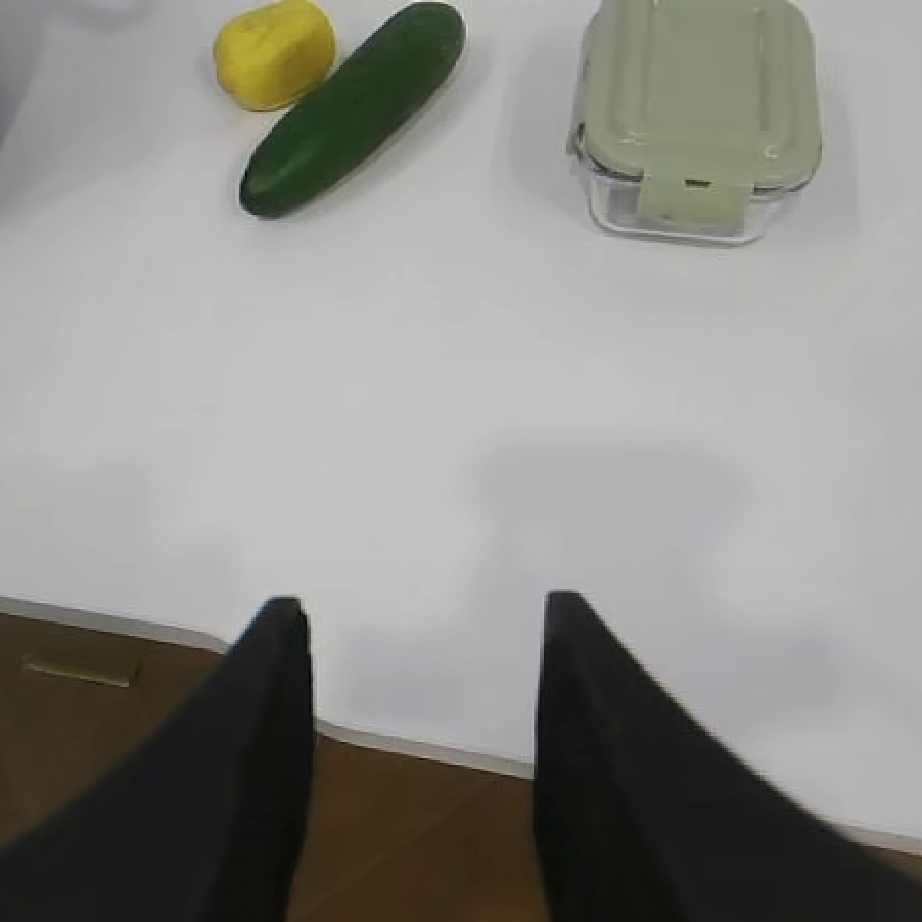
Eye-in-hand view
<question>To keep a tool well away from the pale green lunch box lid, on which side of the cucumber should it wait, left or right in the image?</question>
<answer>Left</answer>
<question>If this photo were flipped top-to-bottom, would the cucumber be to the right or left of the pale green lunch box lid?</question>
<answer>Left</answer>
